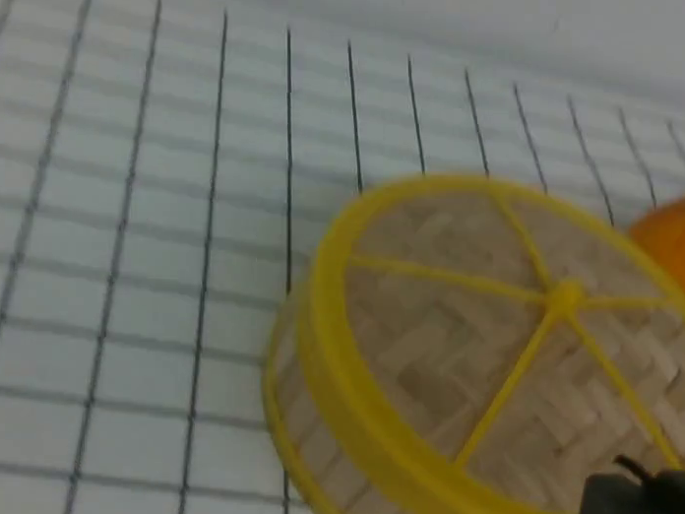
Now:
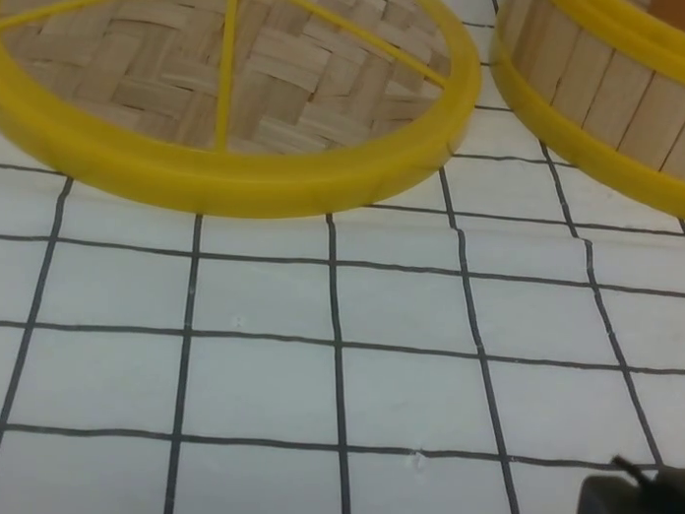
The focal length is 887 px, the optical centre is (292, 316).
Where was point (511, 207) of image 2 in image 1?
out of view
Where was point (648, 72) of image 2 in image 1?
[364, 473]
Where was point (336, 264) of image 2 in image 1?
out of view
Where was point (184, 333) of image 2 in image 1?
out of view
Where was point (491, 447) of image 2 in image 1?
out of view
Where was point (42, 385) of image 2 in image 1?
out of view
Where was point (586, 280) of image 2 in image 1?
out of view
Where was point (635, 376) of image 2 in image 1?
out of view
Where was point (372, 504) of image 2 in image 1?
out of view
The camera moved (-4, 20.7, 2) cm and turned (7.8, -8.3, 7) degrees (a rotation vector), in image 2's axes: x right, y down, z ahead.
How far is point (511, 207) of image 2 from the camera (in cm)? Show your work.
Same point in image 1: out of view, so can't triangulate
Depth ≈ 35.7 cm
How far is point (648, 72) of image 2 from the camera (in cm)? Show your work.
Same point in image 1: (364, 473)
Lens distortion: small
With the camera's turn undone = (364, 473) rotated by (-7.8, 8.3, -7) degrees = (528, 588)
Disparity in y = 588 - 72 = 516 px
Pixels from centre = 588 - 316 = 272 px
Depth = (focal length * move down - pixels from centre * move ahead) / disparity = (887 * 20.7 - 272 * 2) / 516 = (18360.9 - 544) / 516 = 17816.9 / 516 = 34.5 cm
